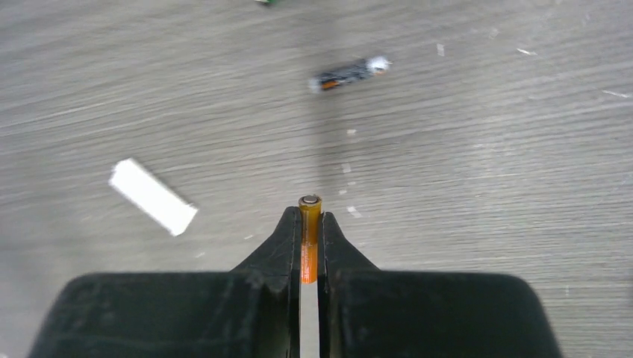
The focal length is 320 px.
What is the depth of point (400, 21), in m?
0.17
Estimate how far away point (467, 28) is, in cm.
16.2
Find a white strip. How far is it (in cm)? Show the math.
Pixel: (135, 183)
Edge pixels: (114, 167), (188, 224)
Size in pixels = √((188 − 114)² + (224 − 167)²) = 93 px
Real size ≈ 6.9 cm
Depth = focal length × real size / size in pixels = 320 × 6.9 / 93 = 23.7 cm
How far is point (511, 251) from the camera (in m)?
0.19
